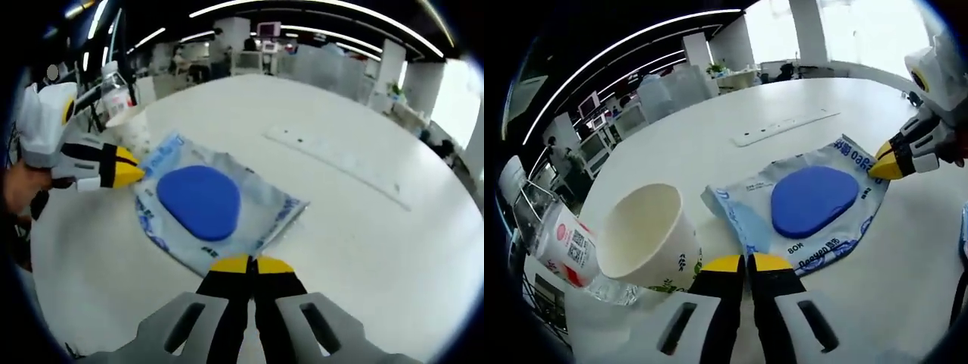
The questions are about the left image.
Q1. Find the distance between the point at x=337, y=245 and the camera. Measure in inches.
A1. About 5.4 in

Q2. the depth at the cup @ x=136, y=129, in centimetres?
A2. About 16.7 cm

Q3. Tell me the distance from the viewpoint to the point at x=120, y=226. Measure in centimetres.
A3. About 14.0 cm

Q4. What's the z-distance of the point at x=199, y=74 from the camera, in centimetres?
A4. About 311.6 cm

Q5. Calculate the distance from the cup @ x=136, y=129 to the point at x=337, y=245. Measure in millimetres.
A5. About 279 mm

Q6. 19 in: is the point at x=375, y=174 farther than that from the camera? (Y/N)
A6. N

